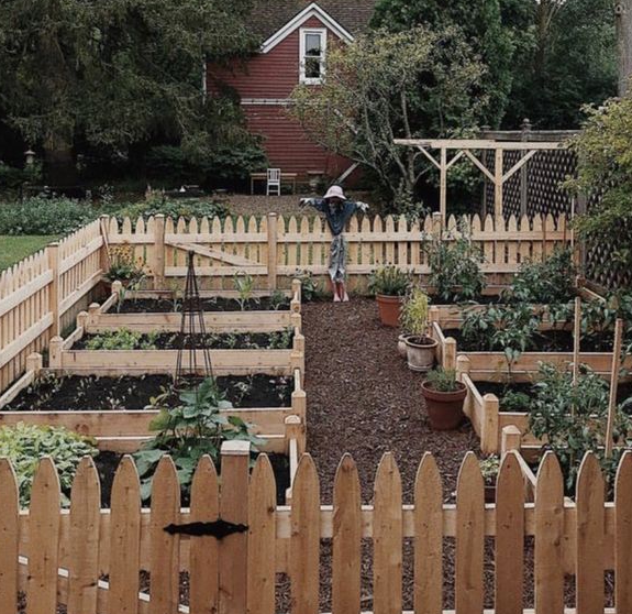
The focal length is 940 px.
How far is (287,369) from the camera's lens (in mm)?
8054

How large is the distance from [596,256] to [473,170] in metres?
8.59

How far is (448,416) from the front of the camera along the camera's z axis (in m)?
7.09

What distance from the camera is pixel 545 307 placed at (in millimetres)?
9530

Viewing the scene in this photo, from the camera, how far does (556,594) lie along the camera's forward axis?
3301mm

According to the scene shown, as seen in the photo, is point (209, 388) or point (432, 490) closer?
point (432, 490)

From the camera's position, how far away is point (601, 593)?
3.29m

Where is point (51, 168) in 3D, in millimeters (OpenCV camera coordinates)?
(-7119, -3711, 25415)

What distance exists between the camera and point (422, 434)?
7.07 meters

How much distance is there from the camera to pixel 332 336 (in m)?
10.7

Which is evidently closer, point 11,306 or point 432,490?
point 432,490

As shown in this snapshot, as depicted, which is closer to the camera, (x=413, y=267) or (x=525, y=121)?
(x=413, y=267)

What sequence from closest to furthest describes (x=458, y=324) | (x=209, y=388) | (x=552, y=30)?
(x=209, y=388), (x=458, y=324), (x=552, y=30)

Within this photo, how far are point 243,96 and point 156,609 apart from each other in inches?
1041

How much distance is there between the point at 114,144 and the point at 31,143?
2962 millimetres

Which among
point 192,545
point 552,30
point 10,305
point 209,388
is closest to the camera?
point 192,545

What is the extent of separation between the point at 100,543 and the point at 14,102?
71.0 feet

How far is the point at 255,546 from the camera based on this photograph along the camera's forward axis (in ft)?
10.6

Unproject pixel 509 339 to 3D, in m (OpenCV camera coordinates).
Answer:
(1.67, 0.28, 8.07)

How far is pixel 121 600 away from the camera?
128 inches

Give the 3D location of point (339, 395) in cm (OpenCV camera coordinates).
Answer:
(20, 78, 824)

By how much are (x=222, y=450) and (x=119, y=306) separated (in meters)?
8.38

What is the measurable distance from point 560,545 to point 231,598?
1.16m
